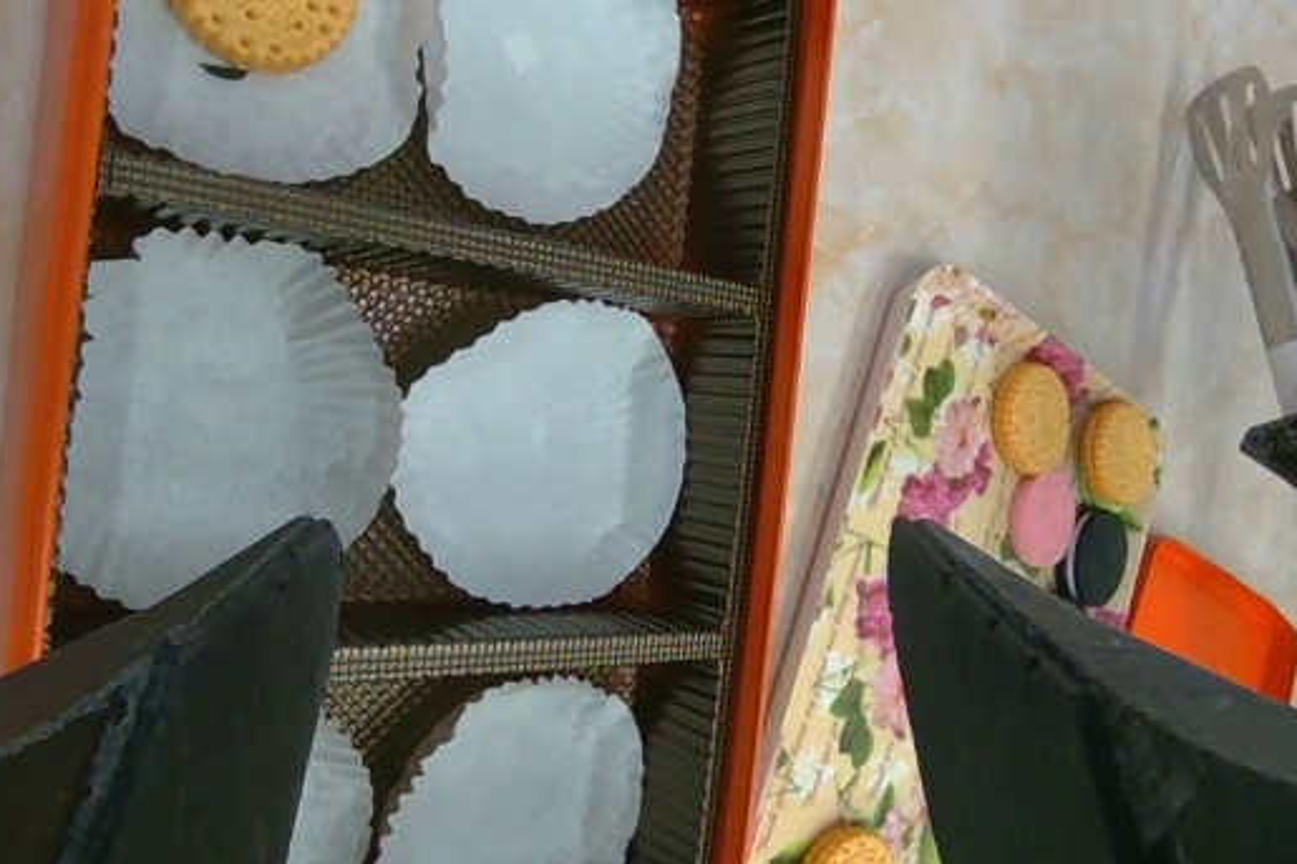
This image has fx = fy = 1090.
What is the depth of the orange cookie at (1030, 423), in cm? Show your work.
Physical size ≈ 4.8 cm
Opposite edges: (1030, 363), (1030, 474)
Size in the image = 474 − 363 = 111 px
Distance = focal length × physical size ÷ size in the image = 1090 × 4.8 ÷ 111 = 47.1 cm
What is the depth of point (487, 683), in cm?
31.0
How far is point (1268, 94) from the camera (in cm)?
58.1
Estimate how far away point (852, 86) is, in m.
0.414
